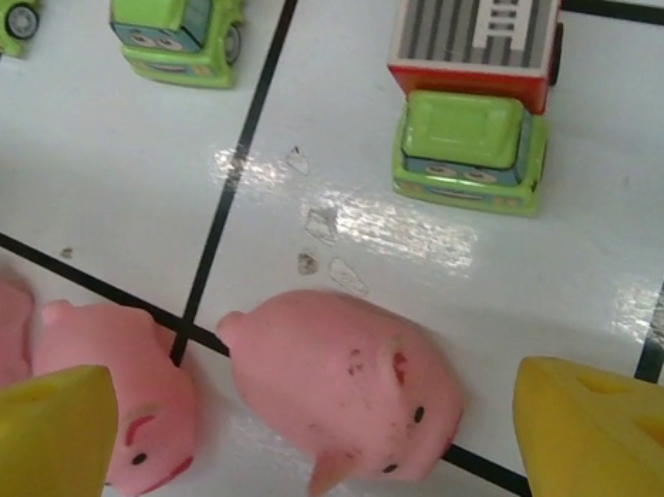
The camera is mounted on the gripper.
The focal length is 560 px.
**Question:** Hey, how wide's the pink pig toy at (339, 374)?
**Answer:** 4.1 cm.

**Question:** i need the depth for the pink pig toy at (339, 374)
**Answer:** 10.8 cm.

